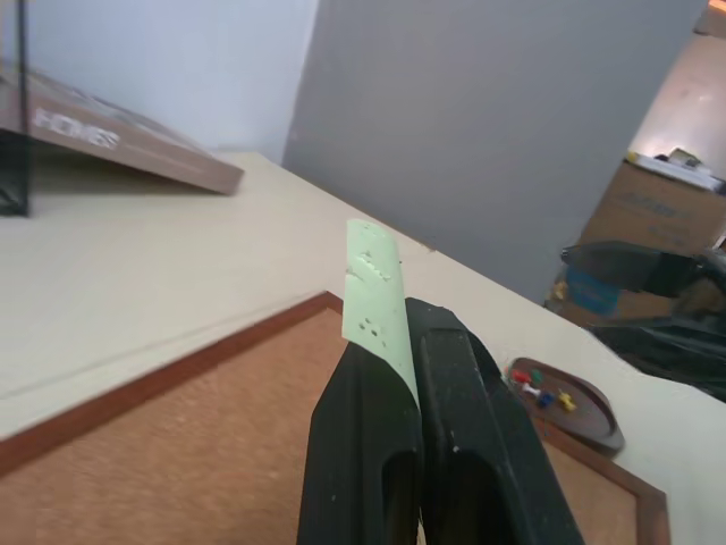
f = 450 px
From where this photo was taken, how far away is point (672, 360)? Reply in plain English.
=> The photo places point (672, 360) at a depth of 0.176 metres.
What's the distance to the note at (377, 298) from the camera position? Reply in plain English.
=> From the look of it, the note at (377, 298) is 0.074 metres from the camera.
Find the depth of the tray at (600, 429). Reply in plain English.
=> The estimated depth of the tray at (600, 429) from the camera is 0.359 metres.
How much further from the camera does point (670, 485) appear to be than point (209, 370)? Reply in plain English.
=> Subtracting the depth of point (209, 370) from that of point (670, 485) gives 0.058 metres.
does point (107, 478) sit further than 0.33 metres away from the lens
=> no
